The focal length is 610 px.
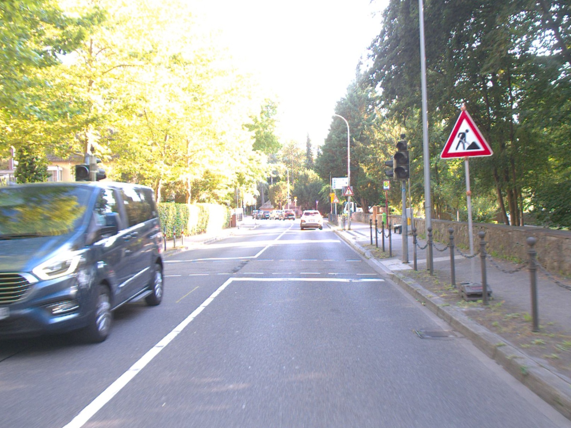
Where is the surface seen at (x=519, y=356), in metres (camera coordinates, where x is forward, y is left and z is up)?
(5.95, -2.33, -1.36)

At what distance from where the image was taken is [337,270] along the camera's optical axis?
16050 mm

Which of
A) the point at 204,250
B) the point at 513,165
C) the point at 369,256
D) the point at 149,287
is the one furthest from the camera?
the point at 204,250

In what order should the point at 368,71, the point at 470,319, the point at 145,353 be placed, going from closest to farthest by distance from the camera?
the point at 145,353, the point at 470,319, the point at 368,71

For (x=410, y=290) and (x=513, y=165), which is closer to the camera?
(x=410, y=290)

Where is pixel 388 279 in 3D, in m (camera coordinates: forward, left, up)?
(14.25, -2.45, -1.48)

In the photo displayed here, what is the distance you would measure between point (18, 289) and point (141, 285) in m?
2.20

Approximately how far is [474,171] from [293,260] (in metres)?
10.1

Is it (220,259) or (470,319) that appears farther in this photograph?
(220,259)

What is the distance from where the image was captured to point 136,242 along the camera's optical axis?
8972 millimetres

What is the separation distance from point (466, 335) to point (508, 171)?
1963cm

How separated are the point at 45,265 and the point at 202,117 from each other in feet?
98.6

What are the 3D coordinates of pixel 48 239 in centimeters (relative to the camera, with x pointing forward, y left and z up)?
(758, 290, -29)

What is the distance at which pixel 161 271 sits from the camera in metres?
10.8

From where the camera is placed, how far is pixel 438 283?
11.7 meters

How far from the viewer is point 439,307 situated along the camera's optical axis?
933 cm

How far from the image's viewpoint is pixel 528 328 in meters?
7.11

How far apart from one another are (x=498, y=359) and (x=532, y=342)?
0.42 meters

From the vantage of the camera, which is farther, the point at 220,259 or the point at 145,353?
the point at 220,259

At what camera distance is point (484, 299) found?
30.1ft

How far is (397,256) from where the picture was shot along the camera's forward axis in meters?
19.2

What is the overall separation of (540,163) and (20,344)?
21744mm

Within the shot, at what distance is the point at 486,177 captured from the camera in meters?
24.6
